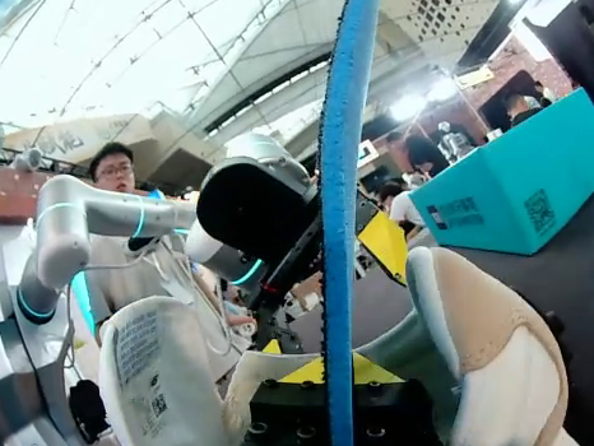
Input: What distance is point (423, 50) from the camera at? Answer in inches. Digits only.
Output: 191
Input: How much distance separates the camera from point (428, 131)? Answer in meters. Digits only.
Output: 5.50
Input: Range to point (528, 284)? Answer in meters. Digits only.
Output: 0.18
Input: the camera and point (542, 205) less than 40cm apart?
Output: Yes
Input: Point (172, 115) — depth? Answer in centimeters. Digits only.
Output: 476
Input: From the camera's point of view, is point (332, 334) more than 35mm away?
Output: Yes
